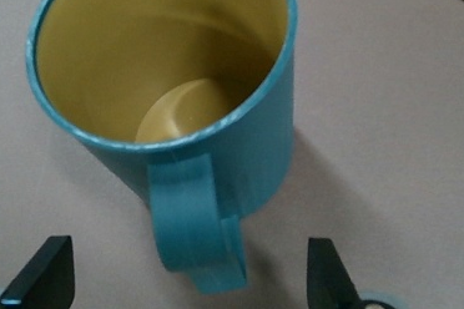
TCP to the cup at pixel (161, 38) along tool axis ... 5 cm.
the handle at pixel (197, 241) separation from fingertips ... 4 cm.
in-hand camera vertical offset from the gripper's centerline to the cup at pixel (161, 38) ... Up by 8 cm.
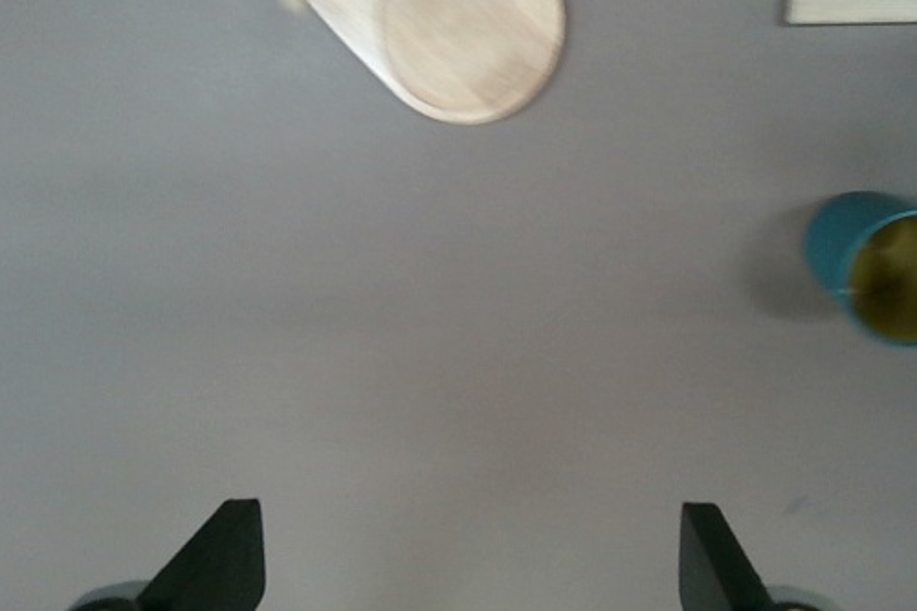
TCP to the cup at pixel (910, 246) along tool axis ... 31 cm.
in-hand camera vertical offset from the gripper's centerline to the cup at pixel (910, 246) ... Up by 5 cm.
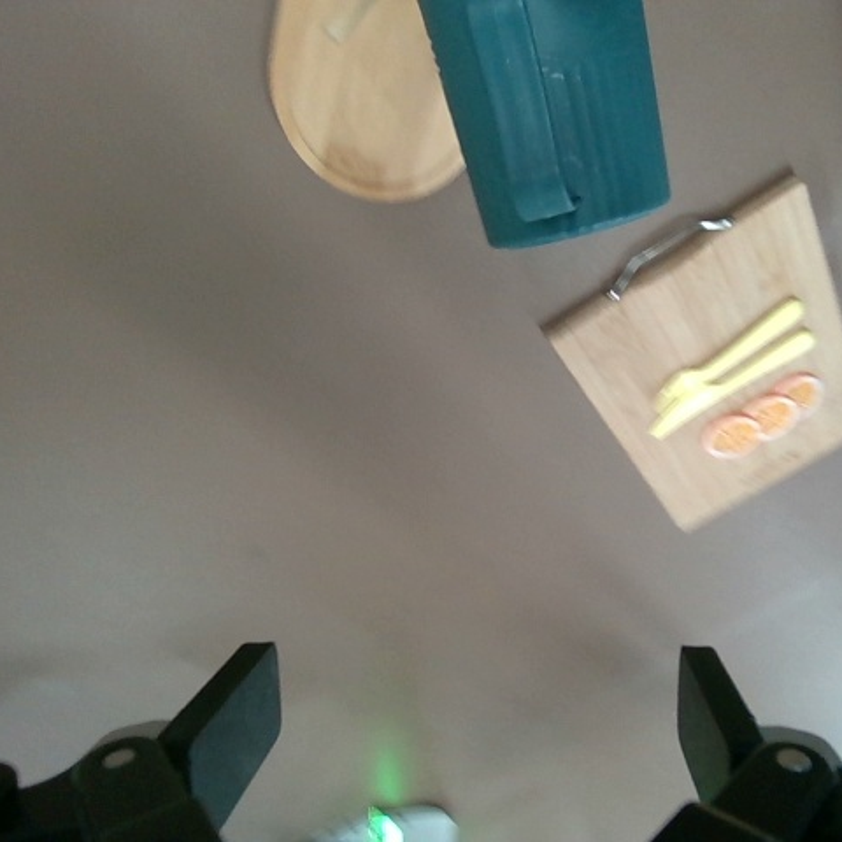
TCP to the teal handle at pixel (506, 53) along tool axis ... 6 cm.
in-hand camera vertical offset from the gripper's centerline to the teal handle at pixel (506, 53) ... Up by 17 cm.
